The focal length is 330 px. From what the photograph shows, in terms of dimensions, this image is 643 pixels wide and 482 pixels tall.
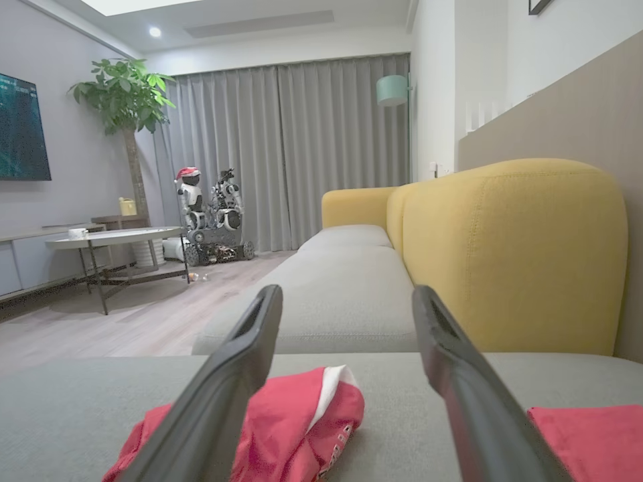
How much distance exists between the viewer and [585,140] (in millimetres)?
710

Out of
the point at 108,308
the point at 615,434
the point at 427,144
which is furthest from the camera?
the point at 427,144

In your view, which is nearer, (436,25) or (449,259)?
(449,259)

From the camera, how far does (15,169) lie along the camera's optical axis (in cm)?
237.0

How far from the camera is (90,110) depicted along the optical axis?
10.363 ft

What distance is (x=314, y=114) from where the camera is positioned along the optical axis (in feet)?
12.434

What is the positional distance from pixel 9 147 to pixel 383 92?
2.919 m

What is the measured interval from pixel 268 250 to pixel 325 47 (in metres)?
2.302

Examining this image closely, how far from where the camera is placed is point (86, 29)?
310.2 centimetres

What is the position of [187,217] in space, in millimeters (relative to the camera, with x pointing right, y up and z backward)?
(-1458, 246, -3735)

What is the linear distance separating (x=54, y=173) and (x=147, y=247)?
3.092 feet

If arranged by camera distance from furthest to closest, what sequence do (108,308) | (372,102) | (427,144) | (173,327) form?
(372,102) > (427,144) > (108,308) > (173,327)

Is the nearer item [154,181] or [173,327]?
[173,327]

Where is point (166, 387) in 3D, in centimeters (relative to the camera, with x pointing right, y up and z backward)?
(-21.4, -20.3, -45.4)

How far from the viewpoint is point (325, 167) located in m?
3.836

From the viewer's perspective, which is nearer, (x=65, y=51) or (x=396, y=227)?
(x=396, y=227)

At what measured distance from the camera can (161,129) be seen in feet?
13.272

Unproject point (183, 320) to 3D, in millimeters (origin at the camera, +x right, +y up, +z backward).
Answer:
(-745, -436, -1813)

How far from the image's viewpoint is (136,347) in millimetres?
1511

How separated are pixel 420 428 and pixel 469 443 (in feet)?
1.045

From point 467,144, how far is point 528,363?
4.713ft

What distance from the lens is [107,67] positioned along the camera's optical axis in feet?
10.054

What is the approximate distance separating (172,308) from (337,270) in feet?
4.457
